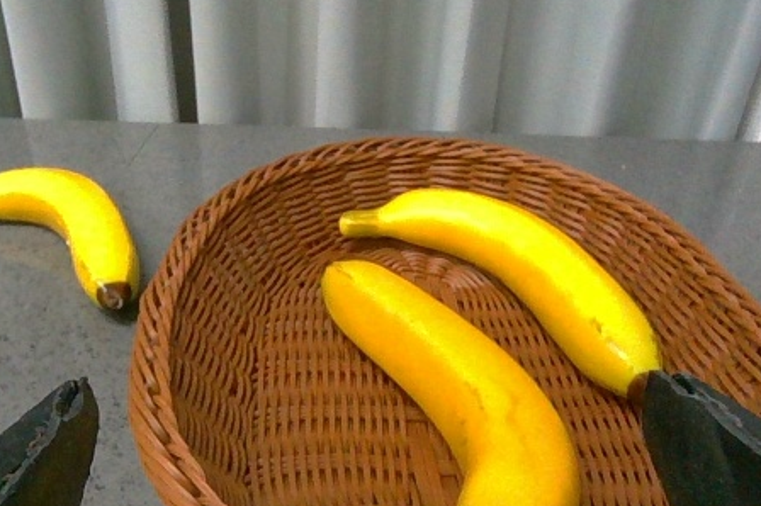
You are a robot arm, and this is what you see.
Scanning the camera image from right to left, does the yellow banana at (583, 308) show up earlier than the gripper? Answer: yes
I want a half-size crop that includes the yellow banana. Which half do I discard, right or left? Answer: left
